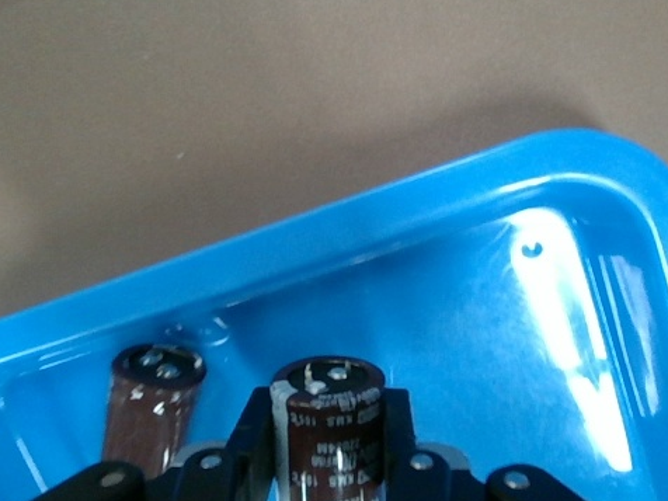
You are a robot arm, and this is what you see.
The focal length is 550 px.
Give me the range from the camera to the brown electrolytic capacitor located at (327, 475). (Unit: inches) A rough figure will do. Answer in JSON. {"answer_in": 5}
Please tell me the depth of the spot at (277, 298) as seen from the camera. (Unit: inches) A rough figure will do. Answer in JSON. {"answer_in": 7}
Report the depth value at the tray floor located at (571, 310). (Unit: inches) A rough figure will do. Answer in JSON. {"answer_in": 7}
Is the spot at (505, 372) out past 4 inches from the camera? Answer in JSON. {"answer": true}
Please report the distance between the lens and the spot at (7, 91). (Unit: inches) A rough figure will do. Answer in JSON. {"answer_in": 7}
So how far away from us is the spot at (254, 469) in this picture (inches)? A rough figure will do. Answer in JSON. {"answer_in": 5}
Could you tell me how far apart the tray floor located at (571, 310) and the brown electrolytic capacitor located at (327, 475) really are (inches)? A rough figure will do. Answer in JSON. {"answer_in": 4}
